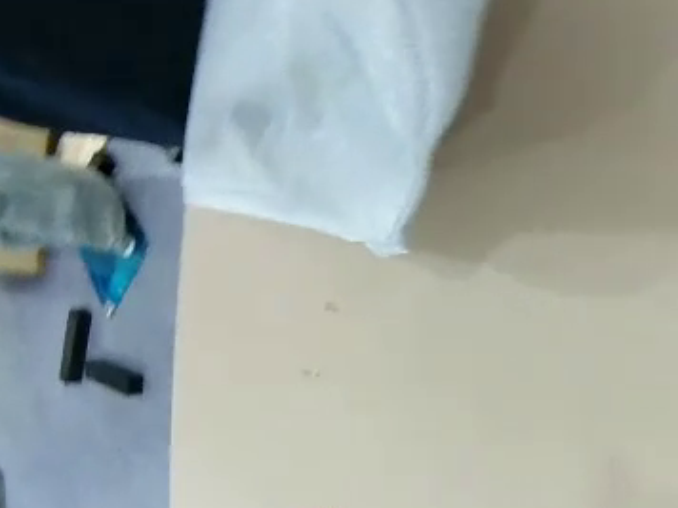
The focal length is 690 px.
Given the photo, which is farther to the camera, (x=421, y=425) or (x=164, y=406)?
(x=164, y=406)

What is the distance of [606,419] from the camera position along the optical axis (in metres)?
0.386

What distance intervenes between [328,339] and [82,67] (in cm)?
33.5

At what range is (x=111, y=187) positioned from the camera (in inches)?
84.96

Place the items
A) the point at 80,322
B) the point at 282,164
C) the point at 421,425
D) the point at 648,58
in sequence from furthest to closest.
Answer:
the point at 80,322
the point at 282,164
the point at 421,425
the point at 648,58

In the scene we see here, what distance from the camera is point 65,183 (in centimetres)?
199.2

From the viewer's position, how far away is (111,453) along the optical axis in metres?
2.227

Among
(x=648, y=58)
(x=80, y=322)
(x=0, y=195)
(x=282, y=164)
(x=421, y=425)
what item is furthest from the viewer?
(x=80, y=322)

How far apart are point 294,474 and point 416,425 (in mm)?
129

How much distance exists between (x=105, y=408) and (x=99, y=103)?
6.038 ft

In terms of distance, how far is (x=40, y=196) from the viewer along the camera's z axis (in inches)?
75.38

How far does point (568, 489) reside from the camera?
399mm

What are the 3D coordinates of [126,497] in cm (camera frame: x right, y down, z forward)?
(-74.1, 81.5, 218.0)

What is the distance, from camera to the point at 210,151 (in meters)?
0.612

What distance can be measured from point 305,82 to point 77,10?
22.4cm

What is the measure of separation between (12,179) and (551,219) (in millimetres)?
1793

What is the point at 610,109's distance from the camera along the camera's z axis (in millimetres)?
390

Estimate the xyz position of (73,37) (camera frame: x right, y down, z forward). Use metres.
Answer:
(-0.240, -0.195, 0.568)

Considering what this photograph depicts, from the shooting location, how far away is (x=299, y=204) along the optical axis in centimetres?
53.5

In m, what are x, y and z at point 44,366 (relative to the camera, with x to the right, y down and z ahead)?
(-1.164, 0.421, 2.522)

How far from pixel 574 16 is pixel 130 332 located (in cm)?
196.5

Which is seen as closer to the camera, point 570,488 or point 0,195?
point 570,488

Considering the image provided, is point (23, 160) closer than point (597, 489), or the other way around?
point (597, 489)
